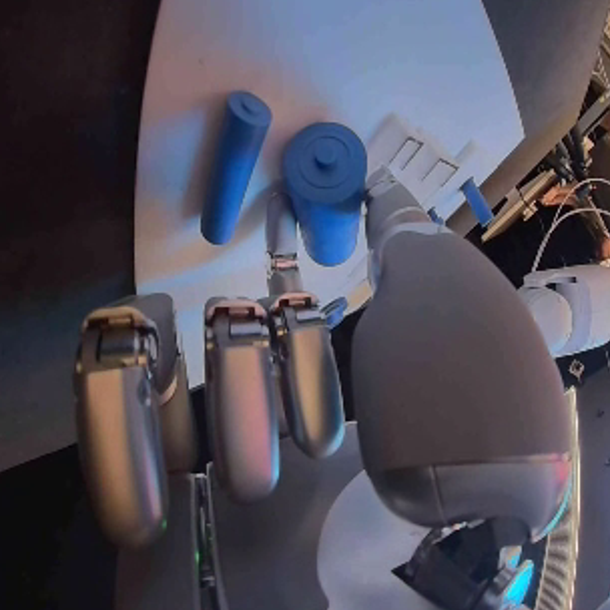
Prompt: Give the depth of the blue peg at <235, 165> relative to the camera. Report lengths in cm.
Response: about 7.9 centimeters

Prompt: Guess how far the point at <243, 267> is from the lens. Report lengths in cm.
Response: about 16.3 centimeters

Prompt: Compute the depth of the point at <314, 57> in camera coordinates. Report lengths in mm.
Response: about 75 millimeters

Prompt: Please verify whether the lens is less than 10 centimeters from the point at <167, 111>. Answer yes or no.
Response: yes

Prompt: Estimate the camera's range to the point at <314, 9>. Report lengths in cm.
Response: about 6.1 centimeters

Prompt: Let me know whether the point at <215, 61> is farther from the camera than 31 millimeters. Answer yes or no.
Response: yes

